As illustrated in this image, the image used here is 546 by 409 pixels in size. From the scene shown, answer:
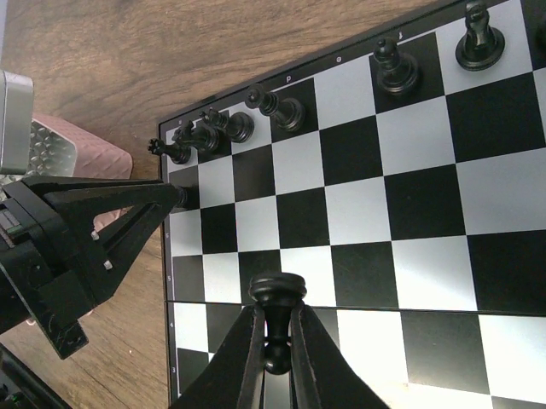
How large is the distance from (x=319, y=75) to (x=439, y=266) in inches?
4.61

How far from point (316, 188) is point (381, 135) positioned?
0.142 ft

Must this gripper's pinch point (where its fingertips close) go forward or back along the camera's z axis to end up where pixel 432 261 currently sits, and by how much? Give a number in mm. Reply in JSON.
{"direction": "forward", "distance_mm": 53}

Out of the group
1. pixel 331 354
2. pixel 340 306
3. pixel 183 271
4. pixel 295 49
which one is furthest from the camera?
pixel 183 271

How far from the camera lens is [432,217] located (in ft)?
0.489

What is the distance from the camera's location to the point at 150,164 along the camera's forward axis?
29.3 centimetres

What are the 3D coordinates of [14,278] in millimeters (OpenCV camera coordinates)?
(-102, 29, 130)

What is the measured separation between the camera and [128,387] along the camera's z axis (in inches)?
11.48

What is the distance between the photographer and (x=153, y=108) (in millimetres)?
295

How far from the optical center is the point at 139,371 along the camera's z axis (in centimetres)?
28.4

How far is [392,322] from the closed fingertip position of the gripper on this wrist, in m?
0.085

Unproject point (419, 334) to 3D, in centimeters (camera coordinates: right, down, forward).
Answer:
(6.7, 5.9, 14.9)

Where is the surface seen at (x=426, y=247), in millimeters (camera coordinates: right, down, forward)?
(70, 20, 150)

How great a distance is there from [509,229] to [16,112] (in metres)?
0.208

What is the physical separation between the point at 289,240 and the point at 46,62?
43.5cm

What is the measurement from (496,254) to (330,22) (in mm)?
158

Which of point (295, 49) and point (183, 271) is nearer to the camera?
point (295, 49)

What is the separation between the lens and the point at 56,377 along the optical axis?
0.364 m

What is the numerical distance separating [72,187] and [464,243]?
20.4 centimetres

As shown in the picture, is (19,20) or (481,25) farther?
(19,20)

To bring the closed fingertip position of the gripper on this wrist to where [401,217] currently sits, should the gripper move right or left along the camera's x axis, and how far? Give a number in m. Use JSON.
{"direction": "right", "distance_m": 0.060}

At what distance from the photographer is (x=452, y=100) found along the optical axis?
0.483 feet

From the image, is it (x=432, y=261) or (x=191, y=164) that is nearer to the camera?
(x=432, y=261)

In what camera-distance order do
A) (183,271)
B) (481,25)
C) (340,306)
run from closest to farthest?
(481,25)
(340,306)
(183,271)

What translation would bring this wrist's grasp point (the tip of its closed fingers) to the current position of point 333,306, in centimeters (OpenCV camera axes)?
(3.1, 1.9, 7.7)

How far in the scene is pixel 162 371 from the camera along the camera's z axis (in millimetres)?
268

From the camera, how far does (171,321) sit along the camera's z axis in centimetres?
24.2
